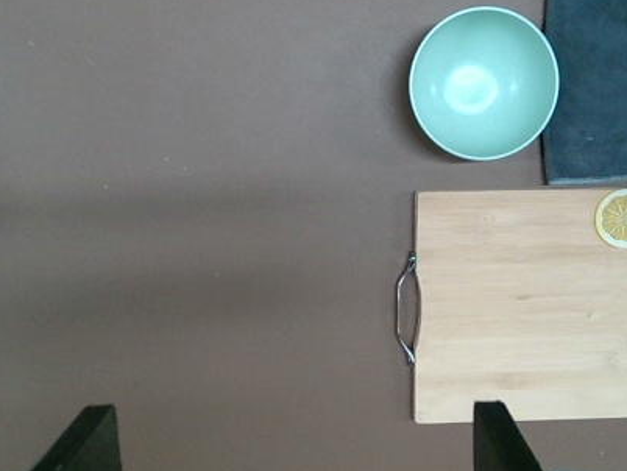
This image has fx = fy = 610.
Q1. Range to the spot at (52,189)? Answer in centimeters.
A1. 58.5 centimeters.

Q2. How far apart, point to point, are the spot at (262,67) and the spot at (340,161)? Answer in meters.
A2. 0.115 meters.

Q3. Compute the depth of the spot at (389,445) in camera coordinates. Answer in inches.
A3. 24.9 inches.

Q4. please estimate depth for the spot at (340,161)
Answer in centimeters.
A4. 57.9 centimeters.

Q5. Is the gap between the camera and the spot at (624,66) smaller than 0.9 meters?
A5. Yes.

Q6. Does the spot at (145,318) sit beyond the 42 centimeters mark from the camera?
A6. Yes.

